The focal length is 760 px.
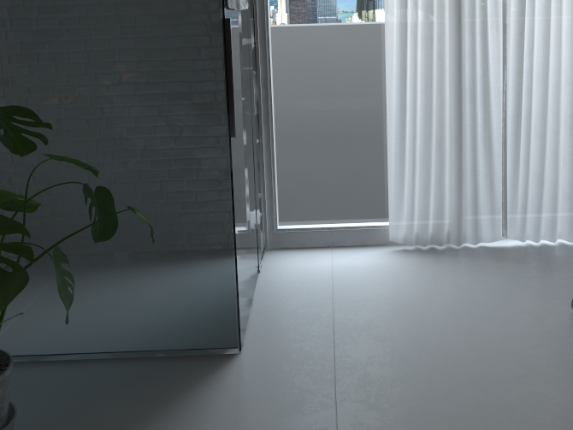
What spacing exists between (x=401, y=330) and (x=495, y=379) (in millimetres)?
505

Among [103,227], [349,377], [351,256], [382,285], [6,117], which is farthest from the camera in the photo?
[351,256]

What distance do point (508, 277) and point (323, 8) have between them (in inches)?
64.4

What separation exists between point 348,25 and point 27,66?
173cm

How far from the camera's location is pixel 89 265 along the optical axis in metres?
2.94

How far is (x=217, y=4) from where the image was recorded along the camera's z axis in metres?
2.64

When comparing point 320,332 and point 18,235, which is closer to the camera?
point 18,235

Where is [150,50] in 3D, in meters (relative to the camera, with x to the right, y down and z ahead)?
(-0.49, -0.59, 2.70)

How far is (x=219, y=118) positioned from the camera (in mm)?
2756

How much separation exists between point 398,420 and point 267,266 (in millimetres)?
1535

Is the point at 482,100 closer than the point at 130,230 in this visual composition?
No

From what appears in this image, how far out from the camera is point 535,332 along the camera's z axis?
3.01m

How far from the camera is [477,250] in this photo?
3969 millimetres

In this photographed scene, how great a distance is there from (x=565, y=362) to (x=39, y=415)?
183cm

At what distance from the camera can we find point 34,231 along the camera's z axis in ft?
9.55

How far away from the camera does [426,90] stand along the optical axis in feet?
12.4

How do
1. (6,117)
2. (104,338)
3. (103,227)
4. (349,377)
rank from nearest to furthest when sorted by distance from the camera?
(6,117), (103,227), (349,377), (104,338)

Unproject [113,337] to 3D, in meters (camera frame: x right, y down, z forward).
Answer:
(-0.65, 0.45, 3.01)

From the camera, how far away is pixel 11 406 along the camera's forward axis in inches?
99.5

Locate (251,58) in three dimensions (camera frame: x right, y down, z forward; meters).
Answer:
(-0.17, -0.75, 3.60)

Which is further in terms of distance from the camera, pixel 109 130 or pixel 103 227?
pixel 109 130

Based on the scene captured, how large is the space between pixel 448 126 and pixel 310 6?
959mm

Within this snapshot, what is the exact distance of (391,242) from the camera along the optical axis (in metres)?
4.12
